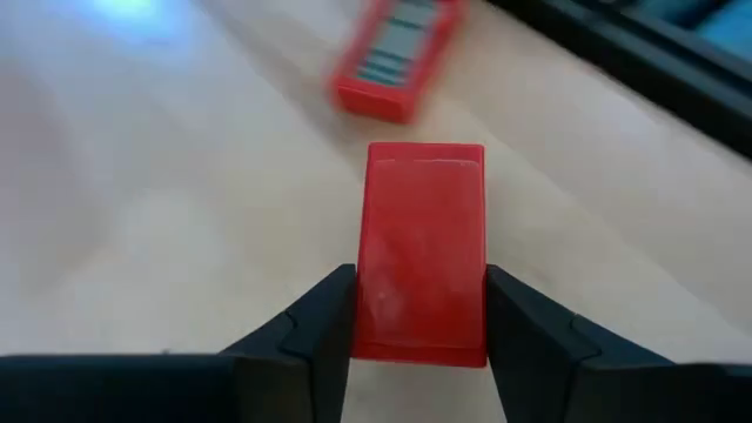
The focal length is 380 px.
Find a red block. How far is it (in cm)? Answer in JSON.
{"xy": [421, 256], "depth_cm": 9.9}
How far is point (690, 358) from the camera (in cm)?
10.4
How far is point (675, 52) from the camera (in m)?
0.135
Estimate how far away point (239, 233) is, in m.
0.147
